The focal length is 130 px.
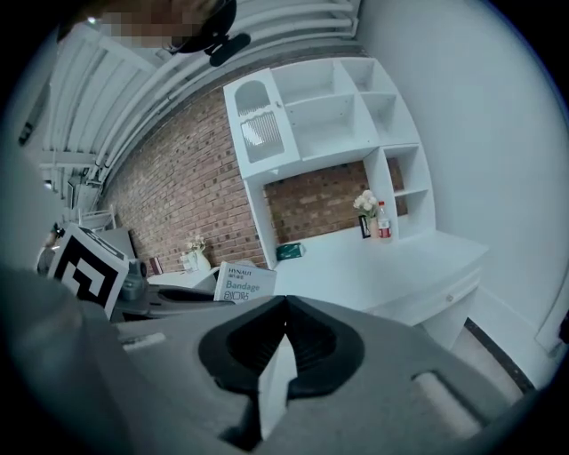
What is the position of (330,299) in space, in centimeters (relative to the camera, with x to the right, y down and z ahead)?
(14.8, 23.2, 39.0)

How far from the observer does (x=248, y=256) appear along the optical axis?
1080mm

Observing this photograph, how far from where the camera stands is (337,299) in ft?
1.24

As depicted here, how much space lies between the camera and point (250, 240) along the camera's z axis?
41.56 inches

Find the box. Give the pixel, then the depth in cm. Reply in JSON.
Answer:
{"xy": [243, 282], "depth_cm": 18.2}

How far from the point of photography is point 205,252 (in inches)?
44.78

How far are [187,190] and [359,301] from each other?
4.778 ft

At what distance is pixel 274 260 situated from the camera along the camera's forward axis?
795 mm

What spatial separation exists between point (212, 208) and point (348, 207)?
42.43 inches

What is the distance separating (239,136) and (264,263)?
90.9 cm

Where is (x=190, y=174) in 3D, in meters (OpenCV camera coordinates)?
(-0.859, -0.483, 1.035)

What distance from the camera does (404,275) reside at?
363 mm

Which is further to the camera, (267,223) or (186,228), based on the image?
(186,228)

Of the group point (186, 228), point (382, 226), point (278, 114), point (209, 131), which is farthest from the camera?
point (186, 228)

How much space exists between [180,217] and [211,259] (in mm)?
526

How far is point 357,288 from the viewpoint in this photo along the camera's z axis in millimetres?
396

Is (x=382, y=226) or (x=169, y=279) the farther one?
(x=169, y=279)

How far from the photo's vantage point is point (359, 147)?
1.823ft
